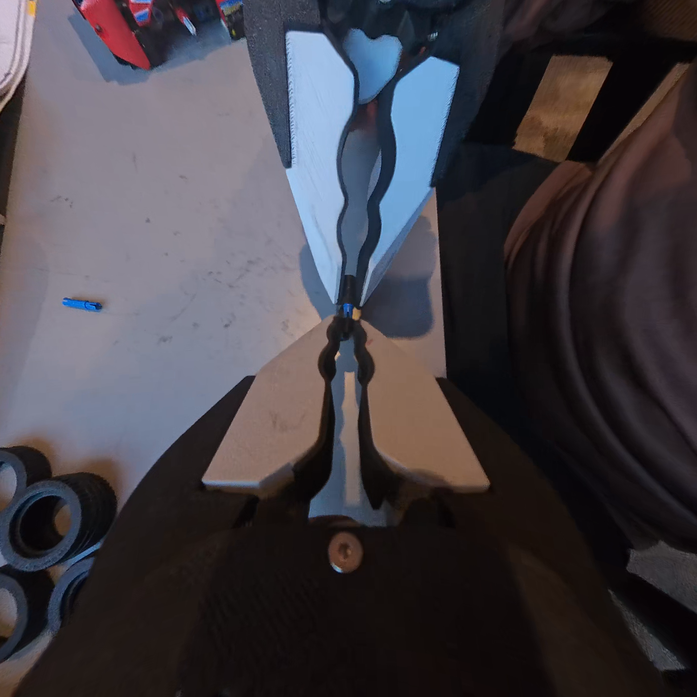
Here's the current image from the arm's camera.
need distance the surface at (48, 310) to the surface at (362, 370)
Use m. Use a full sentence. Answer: A straight line from the surface at (48, 310) to the surface at (362, 370) would be 0.229 m long.
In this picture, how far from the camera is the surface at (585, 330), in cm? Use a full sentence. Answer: From where the picture was taken, the surface at (585, 330) is about 20.6 cm away.
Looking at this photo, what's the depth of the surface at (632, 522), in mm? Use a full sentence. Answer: In this image, the depth of the surface at (632, 522) is roughly 259 mm.
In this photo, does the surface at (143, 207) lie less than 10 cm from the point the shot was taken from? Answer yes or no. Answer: No
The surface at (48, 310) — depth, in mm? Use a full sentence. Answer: The surface at (48, 310) appears at a camera distance of 198 mm.
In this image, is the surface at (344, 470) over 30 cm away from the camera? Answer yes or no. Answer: No
